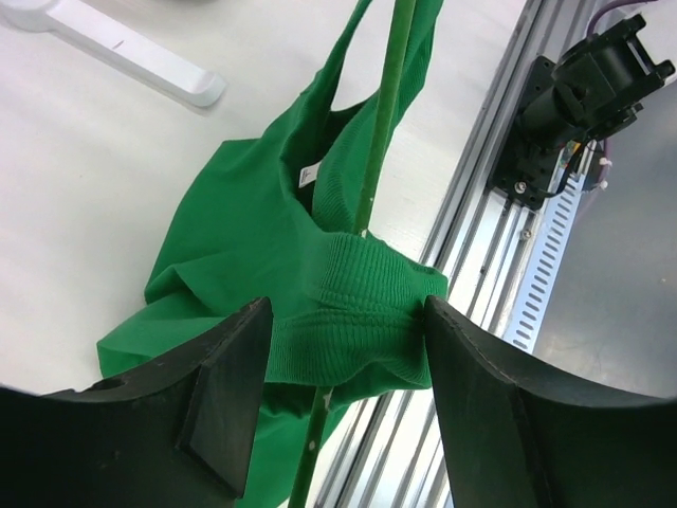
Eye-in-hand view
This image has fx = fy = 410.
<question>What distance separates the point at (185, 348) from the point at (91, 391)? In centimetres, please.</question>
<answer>about 2.7 centimetres</answer>
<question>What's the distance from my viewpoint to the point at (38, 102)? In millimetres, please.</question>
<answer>about 362 millimetres</answer>
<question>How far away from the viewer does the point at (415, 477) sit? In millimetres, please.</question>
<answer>about 386 millimetres</answer>
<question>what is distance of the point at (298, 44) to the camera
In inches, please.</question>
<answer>about 17.3 inches</answer>
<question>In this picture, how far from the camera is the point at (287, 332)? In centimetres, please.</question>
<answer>about 14.9 centimetres</answer>
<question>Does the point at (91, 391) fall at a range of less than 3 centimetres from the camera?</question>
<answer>no</answer>
